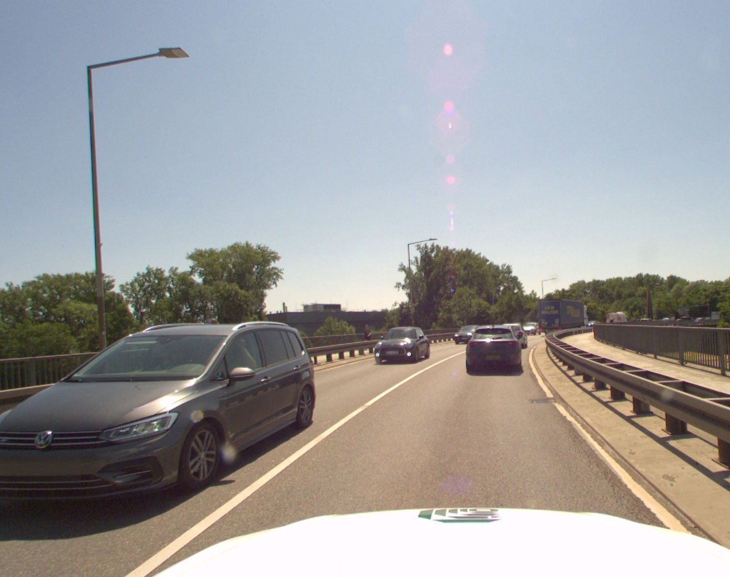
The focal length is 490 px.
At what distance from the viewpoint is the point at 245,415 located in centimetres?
585

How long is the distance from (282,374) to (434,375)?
318 inches

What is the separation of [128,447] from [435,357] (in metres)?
18.3

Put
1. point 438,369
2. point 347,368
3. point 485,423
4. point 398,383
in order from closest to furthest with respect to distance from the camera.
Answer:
point 485,423
point 398,383
point 438,369
point 347,368

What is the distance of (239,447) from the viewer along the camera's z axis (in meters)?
5.64

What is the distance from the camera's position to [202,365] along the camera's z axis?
7.14m

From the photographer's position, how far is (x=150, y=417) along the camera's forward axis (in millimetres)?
5015

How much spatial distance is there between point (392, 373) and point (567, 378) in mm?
5897

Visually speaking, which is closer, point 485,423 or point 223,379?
point 223,379

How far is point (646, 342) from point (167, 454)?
48.0 ft

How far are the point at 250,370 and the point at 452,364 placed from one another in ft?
41.3

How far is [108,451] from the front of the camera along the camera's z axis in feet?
15.9

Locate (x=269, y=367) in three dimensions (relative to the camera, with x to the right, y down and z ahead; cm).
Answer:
(-112, 97, 620)

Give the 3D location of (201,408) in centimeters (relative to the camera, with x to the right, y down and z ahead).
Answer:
(-160, 121, 525)

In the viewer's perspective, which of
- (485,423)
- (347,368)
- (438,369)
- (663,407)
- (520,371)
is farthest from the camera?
(347,368)

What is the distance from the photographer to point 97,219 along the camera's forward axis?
14.4m

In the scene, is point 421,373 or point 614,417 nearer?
point 614,417

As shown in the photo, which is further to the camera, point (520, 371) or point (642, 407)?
point (520, 371)

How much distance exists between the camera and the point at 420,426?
718cm

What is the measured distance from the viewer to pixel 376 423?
7.61 meters

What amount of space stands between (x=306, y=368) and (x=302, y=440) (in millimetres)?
1279

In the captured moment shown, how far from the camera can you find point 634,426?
5770mm

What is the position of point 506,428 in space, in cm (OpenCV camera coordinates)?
(206, 199, 675)
